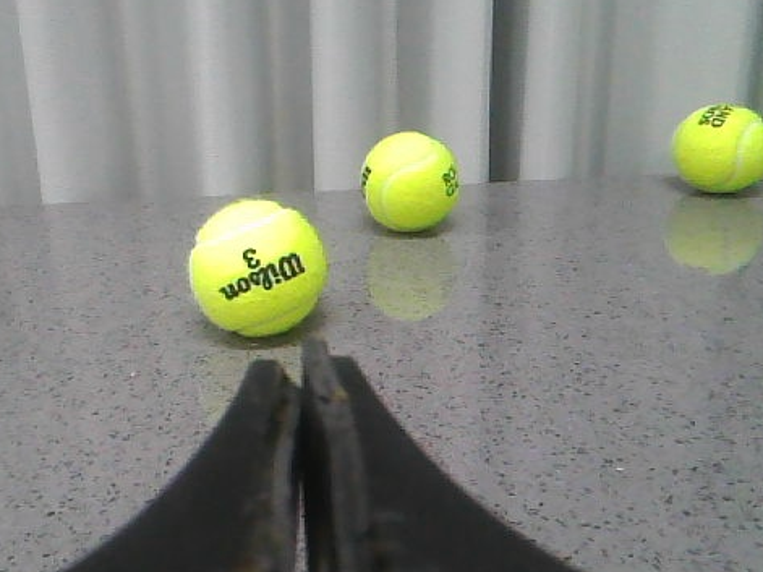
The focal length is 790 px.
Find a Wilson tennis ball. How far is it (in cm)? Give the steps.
Pixel: (723, 148)
Edges: (723, 104), (723, 192)
Apparent span = 192 - 104 = 88 px
Physical span ≈ 6.4 cm
Depth = focal length * physical span / apparent span = 790 * 6.4 / 88 = 57.5 cm
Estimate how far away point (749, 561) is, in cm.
23.4
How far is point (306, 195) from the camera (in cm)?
66.0
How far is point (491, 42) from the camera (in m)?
0.661
